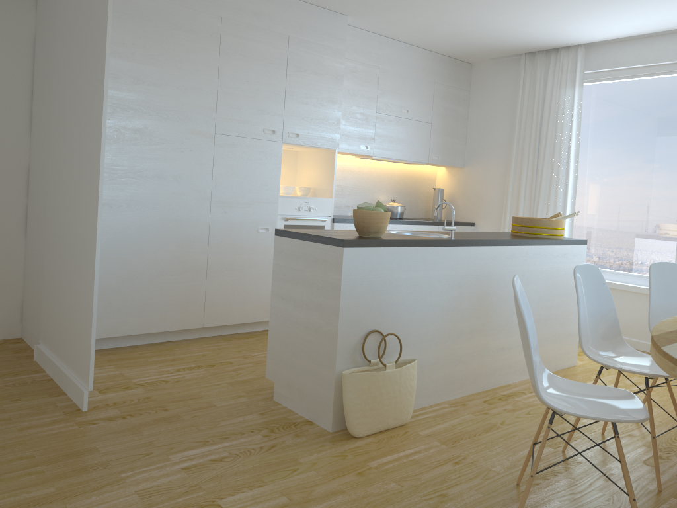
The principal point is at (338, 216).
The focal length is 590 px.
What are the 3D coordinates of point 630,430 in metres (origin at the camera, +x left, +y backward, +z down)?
(-1.58, -3.17, 1.15)

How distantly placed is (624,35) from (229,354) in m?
4.23

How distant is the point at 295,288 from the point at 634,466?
6.01 ft

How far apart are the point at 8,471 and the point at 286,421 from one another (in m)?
1.23

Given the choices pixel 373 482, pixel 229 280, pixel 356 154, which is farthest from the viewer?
pixel 356 154

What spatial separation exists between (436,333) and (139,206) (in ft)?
7.09

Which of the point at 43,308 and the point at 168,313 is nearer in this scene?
the point at 43,308

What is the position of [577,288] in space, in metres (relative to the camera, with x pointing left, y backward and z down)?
(-1.16, -2.85, 0.35)

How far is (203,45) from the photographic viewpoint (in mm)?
4218

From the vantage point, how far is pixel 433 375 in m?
3.34

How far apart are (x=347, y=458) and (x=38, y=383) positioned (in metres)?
1.85

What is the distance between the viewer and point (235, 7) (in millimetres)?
4350

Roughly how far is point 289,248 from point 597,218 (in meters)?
3.53

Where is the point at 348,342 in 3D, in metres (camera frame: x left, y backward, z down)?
(-0.05, -2.90, 0.62)

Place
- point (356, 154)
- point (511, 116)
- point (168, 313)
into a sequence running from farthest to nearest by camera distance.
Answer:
1. point (511, 116)
2. point (356, 154)
3. point (168, 313)

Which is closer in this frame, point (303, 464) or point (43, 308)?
point (303, 464)

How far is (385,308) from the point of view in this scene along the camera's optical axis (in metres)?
3.05

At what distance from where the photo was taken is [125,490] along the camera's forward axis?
2.21 meters

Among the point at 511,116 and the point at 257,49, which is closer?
the point at 257,49

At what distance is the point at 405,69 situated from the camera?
19.1 ft

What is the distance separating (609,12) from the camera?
14.8ft

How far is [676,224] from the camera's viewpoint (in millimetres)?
4947

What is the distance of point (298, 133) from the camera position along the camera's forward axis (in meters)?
4.81
